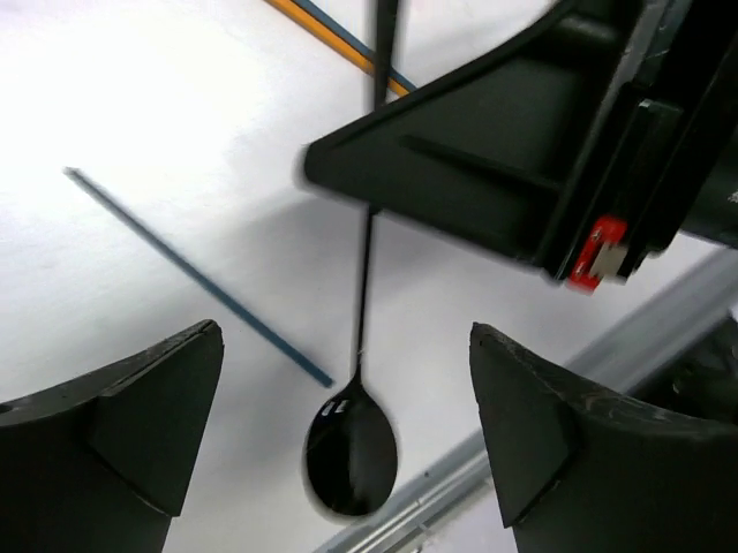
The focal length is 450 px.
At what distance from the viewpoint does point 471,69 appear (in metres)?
0.125

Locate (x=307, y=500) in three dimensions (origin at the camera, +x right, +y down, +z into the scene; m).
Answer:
(-0.035, 0.146, 0.299)

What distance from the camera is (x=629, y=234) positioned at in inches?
4.46

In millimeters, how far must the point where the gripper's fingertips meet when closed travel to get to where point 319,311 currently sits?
136

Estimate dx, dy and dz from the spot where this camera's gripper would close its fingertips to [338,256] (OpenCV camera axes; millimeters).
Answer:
(-8, -32, 134)

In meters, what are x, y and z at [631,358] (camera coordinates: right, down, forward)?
(0.250, 0.072, 0.414)

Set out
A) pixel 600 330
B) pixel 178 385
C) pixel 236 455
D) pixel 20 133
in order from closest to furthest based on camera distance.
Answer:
1. pixel 178 385
2. pixel 20 133
3. pixel 236 455
4. pixel 600 330

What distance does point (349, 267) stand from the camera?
0.945 feet

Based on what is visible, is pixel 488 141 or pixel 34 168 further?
pixel 34 168

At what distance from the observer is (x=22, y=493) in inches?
2.52

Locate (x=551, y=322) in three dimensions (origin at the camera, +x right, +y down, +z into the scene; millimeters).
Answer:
(157, 34, 371)

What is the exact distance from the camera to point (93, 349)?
0.765ft

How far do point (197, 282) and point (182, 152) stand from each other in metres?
0.070

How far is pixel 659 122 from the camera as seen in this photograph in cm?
10.5

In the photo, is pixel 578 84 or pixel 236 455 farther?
pixel 236 455

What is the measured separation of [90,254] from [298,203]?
11.2 cm

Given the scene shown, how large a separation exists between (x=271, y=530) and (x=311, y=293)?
6.19 inches

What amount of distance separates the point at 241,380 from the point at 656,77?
240 mm

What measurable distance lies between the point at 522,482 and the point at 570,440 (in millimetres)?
29

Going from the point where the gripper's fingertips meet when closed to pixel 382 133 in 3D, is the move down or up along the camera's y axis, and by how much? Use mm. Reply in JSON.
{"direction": "up", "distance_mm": 61}

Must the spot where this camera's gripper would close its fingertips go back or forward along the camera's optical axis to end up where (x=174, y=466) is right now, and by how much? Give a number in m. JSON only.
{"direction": "back", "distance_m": 0.037}

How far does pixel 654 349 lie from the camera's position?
1.394 ft

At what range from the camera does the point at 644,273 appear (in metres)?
0.411

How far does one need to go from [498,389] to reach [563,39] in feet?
0.304

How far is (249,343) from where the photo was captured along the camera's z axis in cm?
26.8

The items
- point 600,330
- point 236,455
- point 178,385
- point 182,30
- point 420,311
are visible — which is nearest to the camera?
point 178,385

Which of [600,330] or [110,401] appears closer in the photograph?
[110,401]
